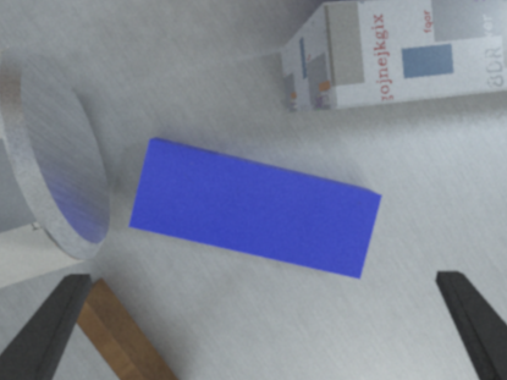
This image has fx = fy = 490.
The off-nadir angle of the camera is 9 deg.
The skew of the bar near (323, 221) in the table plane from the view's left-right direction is 14 deg.
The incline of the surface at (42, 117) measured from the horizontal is 90 deg.
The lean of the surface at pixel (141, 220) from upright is 90 deg.
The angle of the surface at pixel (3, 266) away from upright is 42 deg.
